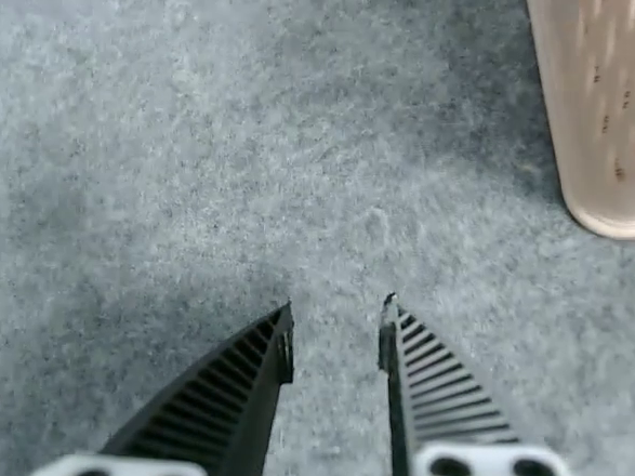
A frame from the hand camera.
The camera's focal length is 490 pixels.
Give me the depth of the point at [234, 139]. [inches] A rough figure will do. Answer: about 8 in
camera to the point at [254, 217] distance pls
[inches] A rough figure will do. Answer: about 8 in
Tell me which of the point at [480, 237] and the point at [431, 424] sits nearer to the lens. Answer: the point at [431, 424]
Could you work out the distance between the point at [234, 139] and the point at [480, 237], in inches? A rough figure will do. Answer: about 4 in
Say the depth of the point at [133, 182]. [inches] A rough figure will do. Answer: about 8 in
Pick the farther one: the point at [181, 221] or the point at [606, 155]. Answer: the point at [181, 221]
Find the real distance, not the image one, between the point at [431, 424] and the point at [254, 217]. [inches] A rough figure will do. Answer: about 5 in
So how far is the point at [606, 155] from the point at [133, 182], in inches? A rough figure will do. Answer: about 7 in
